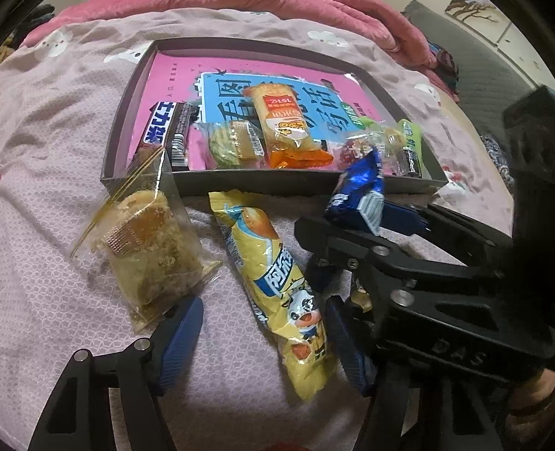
How far from the camera would you say the chocolate bar at pixel x=167, y=134 is in inches? A rough figure will do. Number only. 5
Which is nearer to us in this shot, the orange cracker pack at pixel x=286, y=130 or point x=196, y=201? point x=196, y=201
Checking: how far is the long yellow snack bag at pixel x=278, y=282 from my camera right now in inches? A rough figure will do. Number only. 4
the depth at point x=175, y=373 in inches? A rough figure will do. Number only. 3
Camera distance of point x=235, y=144 in inches? A rough figure will do. Number only. 5
Estimate how far the orange cracker pack at pixel x=286, y=130 lies from the floss cake at pixel x=148, y=241 in the physical scene. Report lengths in inches. A rough figure will do. Number only. 4
how far away is the floss cake at pixel x=148, y=241 from the camera in this shot
Report lengths in inches. A rough figure will do. Number only. 3
depth from camera for point x=173, y=344
Report lengths in inches. A rough figure will do. Number only. 3
